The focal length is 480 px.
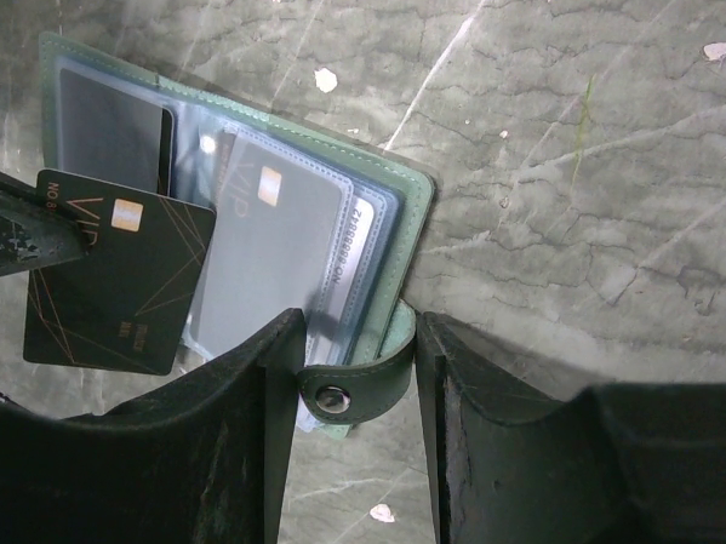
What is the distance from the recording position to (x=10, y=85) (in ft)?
0.67

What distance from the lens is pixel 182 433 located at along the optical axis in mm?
57

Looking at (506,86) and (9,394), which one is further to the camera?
(9,394)

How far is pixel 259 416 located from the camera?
0.09 meters

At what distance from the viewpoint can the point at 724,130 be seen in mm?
103

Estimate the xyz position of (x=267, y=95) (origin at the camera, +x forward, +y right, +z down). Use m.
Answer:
(0.151, -0.030, -0.056)

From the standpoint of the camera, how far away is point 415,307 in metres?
0.15

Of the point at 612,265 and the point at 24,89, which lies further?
the point at 24,89

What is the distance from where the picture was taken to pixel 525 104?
0.392 ft

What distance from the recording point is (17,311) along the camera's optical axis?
0.848 ft

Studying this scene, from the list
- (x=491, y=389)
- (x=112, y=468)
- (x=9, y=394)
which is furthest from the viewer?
(x=9, y=394)

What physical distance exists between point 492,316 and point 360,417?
0.05 metres

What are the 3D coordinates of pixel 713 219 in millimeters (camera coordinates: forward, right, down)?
(109, 83, -12)

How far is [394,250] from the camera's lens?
14.3 centimetres

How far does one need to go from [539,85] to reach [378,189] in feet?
0.16

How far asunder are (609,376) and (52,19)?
0.23 metres

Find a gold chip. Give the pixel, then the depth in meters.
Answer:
(126, 215), 0.161 meters

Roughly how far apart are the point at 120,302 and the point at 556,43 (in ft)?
0.54
